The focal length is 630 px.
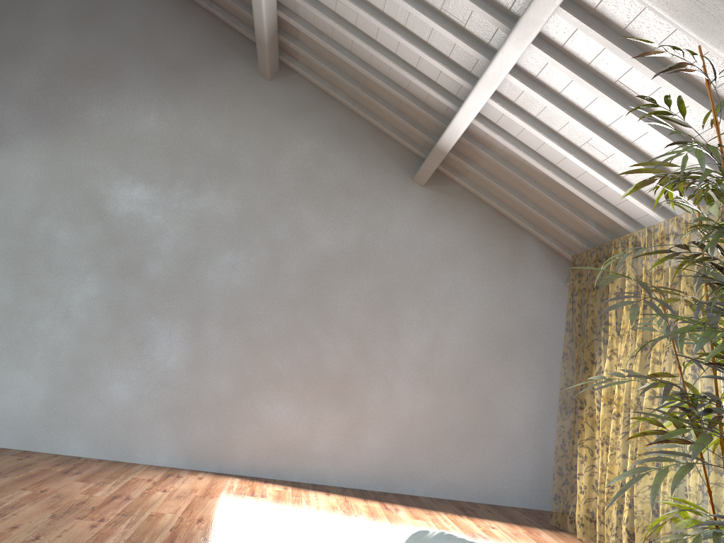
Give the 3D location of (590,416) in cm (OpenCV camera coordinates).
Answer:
(837, 530, 2300)

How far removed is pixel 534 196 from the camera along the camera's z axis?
19.8 ft

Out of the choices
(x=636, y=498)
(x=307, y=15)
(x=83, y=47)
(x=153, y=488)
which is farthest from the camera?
(x=636, y=498)

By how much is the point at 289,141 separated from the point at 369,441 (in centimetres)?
323

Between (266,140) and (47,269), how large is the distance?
2.54 metres

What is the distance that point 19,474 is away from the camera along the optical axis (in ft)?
16.3

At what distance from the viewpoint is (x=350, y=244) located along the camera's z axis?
21.6ft

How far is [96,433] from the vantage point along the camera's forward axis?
6051 mm

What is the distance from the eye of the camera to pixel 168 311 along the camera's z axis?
20.6 feet

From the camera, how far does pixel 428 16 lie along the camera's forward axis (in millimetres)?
4437

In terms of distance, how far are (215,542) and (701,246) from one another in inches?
127

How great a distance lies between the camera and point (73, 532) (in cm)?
369

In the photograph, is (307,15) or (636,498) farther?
(636,498)

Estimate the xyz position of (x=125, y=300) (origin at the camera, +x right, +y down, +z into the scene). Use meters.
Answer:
(-2.36, 0.29, 6.26)

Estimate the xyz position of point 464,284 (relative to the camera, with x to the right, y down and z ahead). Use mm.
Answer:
(1095, 139, 6675)

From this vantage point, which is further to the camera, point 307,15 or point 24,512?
point 307,15

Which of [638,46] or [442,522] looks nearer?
[638,46]

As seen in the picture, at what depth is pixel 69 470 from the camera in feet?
17.5

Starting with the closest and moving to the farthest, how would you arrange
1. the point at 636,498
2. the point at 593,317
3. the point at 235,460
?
the point at 235,460, the point at 636,498, the point at 593,317

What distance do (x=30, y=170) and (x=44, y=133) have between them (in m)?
0.41

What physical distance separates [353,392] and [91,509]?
2.79 m

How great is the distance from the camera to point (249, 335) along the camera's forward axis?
20.8 feet

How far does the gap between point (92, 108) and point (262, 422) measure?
3.67m
